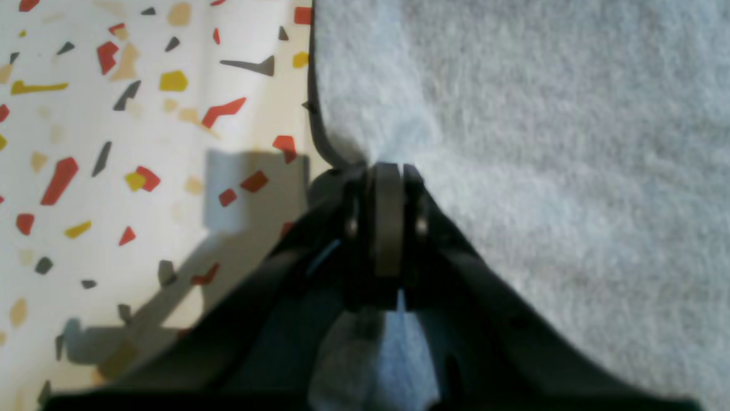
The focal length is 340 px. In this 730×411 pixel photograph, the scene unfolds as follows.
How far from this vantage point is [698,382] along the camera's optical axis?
0.11m

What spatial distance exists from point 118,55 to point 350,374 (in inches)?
6.42

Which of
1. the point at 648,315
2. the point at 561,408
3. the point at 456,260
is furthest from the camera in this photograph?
the point at 648,315

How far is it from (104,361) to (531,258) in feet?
0.52

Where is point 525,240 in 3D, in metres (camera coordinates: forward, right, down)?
(0.126, 0.060, 0.013)

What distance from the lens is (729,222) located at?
123 millimetres

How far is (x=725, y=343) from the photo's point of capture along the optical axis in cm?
11.3

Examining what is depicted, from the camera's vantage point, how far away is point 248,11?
0.16 metres

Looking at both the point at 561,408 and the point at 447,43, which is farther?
the point at 447,43

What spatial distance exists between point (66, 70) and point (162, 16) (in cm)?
4.6

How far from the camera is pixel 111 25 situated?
158 millimetres

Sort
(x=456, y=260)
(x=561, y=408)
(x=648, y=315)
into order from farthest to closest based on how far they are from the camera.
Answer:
(x=648, y=315), (x=456, y=260), (x=561, y=408)

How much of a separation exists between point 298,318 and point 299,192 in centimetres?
6.7

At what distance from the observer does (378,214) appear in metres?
0.09

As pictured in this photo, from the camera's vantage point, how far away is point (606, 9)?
5.87 inches

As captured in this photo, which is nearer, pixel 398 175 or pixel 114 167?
pixel 398 175

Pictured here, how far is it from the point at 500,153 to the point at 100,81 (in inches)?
6.68

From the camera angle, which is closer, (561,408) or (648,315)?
(561,408)

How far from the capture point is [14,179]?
0.458ft

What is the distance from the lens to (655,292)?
119 millimetres

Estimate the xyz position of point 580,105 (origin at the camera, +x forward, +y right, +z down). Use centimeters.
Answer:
(13.7, 8.9, -4.1)

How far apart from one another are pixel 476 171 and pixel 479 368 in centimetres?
8.6

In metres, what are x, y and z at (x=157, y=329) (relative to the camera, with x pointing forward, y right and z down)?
(0.125, -0.074, 0.044)
